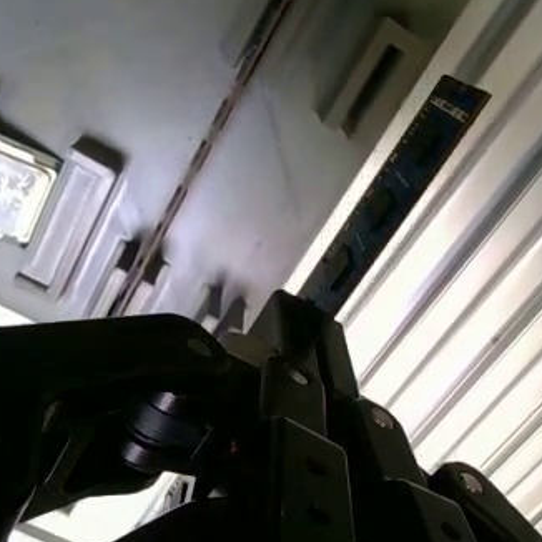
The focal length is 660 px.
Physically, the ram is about 0.056 meters in length.
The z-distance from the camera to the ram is 0.139 meters.
